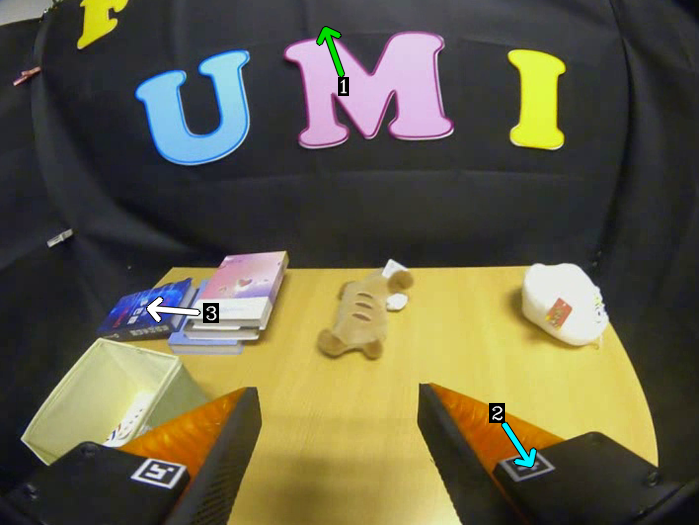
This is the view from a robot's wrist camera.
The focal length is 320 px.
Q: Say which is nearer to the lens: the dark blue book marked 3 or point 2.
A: Point 2.
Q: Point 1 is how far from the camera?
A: 0.523 m.
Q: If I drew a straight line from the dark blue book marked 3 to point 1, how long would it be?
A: 0.815 m.
